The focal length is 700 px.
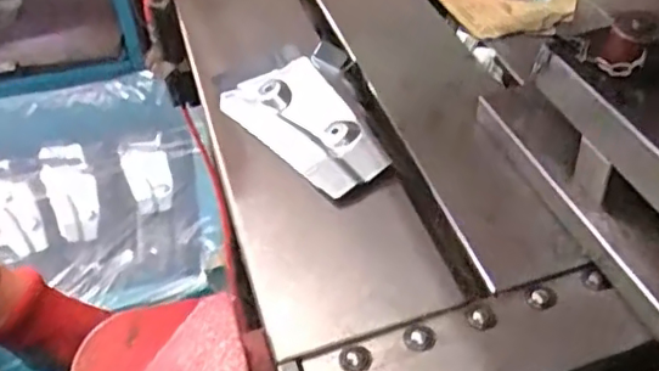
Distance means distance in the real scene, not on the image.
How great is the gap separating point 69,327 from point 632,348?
1.324 feet

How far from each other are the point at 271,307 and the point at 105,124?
134.3cm

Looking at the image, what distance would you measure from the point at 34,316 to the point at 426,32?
1.814 feet

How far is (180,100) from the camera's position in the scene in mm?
983

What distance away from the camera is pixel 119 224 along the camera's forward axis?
5.384 feet

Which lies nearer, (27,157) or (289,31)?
(289,31)

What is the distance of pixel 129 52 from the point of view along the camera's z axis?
2.21 metres

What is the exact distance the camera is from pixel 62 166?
66.68 inches

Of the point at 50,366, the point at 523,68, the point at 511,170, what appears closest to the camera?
the point at 50,366

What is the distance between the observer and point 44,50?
253.7 cm

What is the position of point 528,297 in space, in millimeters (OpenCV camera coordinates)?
(154, 87, 543)

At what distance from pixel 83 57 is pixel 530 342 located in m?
2.26

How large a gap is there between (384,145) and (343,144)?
41 mm

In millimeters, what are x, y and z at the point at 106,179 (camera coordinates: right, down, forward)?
(-531, -16, 1714)

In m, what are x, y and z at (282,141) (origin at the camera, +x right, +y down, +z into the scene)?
(-0.046, -0.043, 0.696)

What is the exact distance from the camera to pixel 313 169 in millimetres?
662

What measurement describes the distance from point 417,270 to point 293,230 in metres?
0.12

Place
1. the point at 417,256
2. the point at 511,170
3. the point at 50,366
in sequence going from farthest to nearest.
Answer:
the point at 511,170, the point at 417,256, the point at 50,366

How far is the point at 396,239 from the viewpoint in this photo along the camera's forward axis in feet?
1.99

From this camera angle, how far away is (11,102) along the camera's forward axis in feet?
6.06

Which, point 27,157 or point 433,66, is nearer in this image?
point 433,66

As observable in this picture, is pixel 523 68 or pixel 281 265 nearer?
pixel 281 265

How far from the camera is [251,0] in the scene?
2.987 ft
